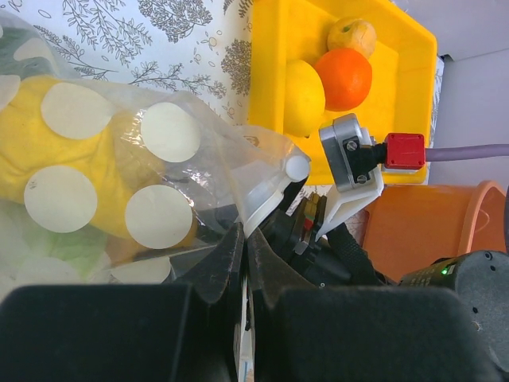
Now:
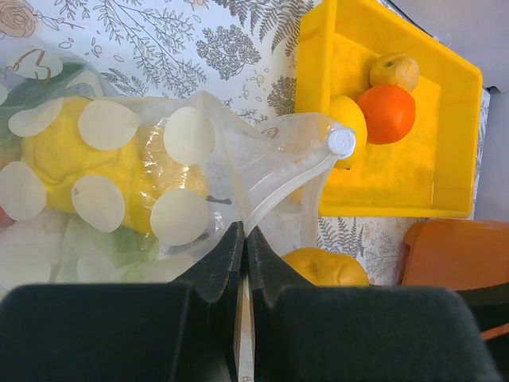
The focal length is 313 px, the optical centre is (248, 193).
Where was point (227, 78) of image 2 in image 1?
[175, 40]
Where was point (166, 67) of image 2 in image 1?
[104, 26]
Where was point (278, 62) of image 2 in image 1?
[232, 24]
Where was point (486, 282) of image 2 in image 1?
[437, 243]
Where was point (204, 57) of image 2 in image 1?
[148, 16]
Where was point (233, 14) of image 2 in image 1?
out of view
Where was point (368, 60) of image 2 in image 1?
[326, 24]
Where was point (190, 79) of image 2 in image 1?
[133, 41]
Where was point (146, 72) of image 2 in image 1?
[80, 31]
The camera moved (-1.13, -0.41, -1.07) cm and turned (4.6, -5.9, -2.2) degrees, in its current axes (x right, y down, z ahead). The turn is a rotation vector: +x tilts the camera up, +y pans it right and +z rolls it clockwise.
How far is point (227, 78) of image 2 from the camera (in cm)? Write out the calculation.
Match in image 1: (175, 40)
Lens distortion: small
With the camera's turn undone = (175, 40) rotated by (-4.6, 5.9, 2.2) degrees = (215, 70)
Disparity in x = 215 − 227 = -12 px
Pixels from centre = 215 − 248 = -33 px
Depth = (focal length × move right − pixels from centre × move ahead) ÷ disparity = (313 × (-1.13) − (-33) × (-1.07)) ÷ (-12) = (-353.69 − 35.31) ÷ (-12) = -389 ÷ (-12) = 32.4 cm
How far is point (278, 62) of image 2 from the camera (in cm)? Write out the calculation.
Match in image 1: (232, 24)
Lens distortion: small
With the camera's turn undone = (232, 24) rotated by (-4.6, 5.9, 2.2) degrees = (270, 55)
Disparity in x = 270 − 278 = -8 px, too small to triangulate
Estimated depth ≈ 35.7 cm
